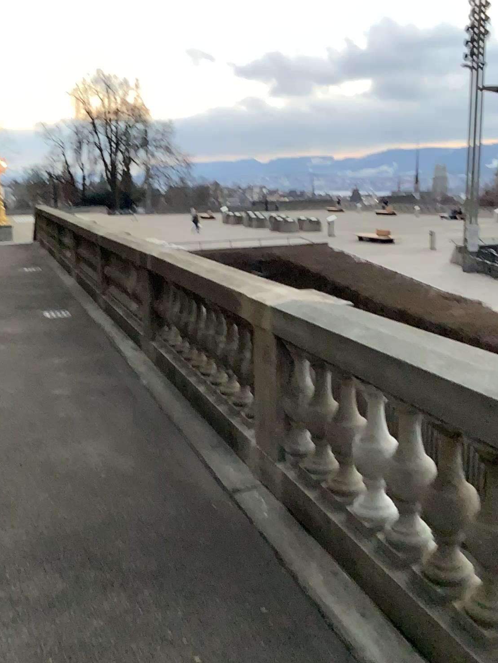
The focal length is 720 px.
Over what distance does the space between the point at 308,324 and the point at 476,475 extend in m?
1.14

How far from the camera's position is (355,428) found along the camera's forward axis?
10.6 feet

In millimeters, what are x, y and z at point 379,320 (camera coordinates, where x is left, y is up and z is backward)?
(-577, 49, -3191)

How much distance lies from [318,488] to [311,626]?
80 cm

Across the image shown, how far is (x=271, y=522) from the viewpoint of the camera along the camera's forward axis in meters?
3.68

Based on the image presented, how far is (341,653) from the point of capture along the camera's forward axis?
269 cm

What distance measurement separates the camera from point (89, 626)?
9.25 feet

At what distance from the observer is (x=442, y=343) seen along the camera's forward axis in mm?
2771

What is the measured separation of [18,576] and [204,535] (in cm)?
88

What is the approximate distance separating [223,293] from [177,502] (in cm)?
132

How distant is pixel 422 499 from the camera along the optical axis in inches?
108

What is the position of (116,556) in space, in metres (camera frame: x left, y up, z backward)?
(0.61, -1.04, -3.36)

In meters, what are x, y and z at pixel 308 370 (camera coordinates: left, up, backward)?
(-0.30, -0.20, -3.70)

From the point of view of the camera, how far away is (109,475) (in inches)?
168

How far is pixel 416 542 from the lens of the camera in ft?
9.18

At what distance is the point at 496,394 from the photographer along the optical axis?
2.17m
